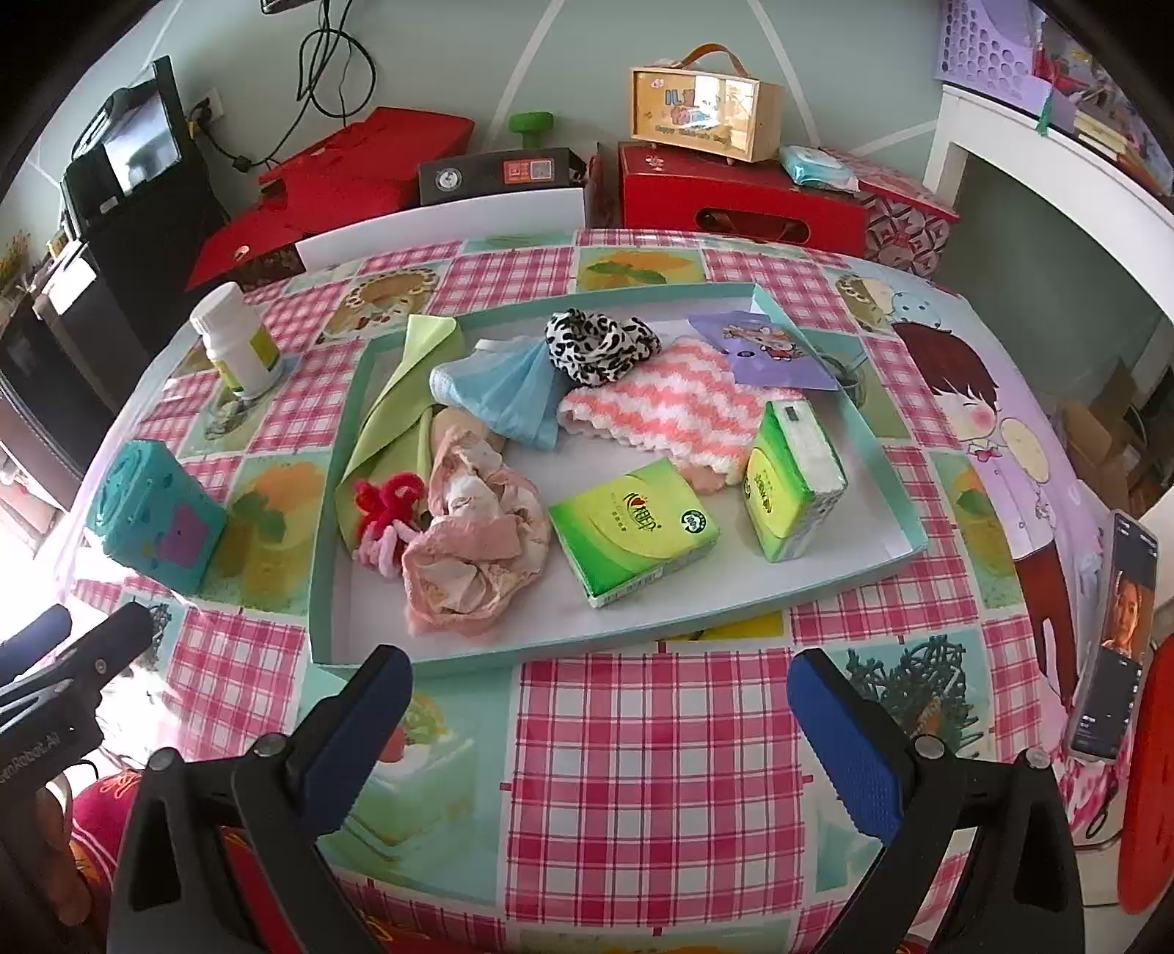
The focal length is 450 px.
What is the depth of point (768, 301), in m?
0.282
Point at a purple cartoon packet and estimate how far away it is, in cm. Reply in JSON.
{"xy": [764, 356], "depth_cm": 22.0}
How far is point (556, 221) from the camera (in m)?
0.441
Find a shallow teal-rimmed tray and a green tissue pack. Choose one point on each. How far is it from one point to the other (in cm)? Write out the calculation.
Shallow teal-rimmed tray: pixel (874, 531), depth ≈ 20.9 cm
Green tissue pack: pixel (642, 525), depth ≈ 19.3 cm
Difference across the image ≈ 13.0 cm
Depth difference = 20.9 − 19.3 = 1.6 cm
Total distance = √(difference across the image² + depth difference²) = √(13.0² + 1.6²) = 13.1 cm
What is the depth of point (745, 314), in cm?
27.9
